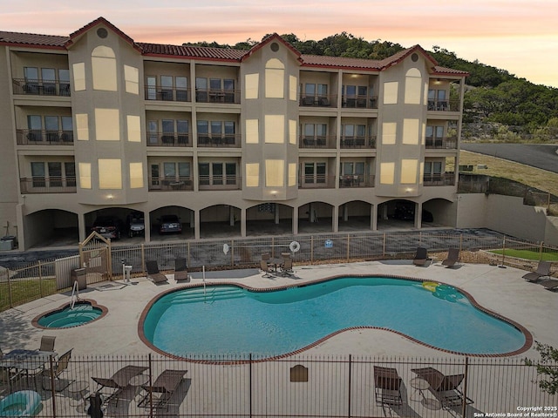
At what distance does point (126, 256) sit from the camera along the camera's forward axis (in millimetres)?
24953

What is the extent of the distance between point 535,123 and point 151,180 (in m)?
67.0

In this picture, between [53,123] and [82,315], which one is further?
[53,123]

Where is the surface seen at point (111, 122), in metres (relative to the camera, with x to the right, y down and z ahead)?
(-10.97, -5.67, 26.59)

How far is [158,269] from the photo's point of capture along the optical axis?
2117 centimetres

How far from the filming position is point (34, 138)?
28.0m

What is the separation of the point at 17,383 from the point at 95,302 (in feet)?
21.4

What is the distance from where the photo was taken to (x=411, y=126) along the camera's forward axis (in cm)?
3206

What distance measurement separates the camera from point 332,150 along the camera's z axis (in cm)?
3250

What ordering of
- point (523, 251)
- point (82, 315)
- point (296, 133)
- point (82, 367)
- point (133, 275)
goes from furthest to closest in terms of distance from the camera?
point (296, 133)
point (523, 251)
point (133, 275)
point (82, 315)
point (82, 367)

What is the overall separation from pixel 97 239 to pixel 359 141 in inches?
856

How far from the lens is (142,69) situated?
27.7 metres

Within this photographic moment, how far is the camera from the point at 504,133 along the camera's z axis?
202 feet

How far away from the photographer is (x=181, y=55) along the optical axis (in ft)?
94.0

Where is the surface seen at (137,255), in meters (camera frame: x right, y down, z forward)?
(-8.70, 2.87, 25.00)

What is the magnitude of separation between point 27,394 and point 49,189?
22.1m

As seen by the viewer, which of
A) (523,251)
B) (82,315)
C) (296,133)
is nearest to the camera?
(82,315)

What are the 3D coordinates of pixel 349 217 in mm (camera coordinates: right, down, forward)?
(6650, 785, 38562)

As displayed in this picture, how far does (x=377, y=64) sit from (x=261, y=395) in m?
29.4

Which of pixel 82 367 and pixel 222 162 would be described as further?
pixel 222 162

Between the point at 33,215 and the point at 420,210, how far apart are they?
2919 centimetres

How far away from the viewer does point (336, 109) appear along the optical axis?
1261 inches
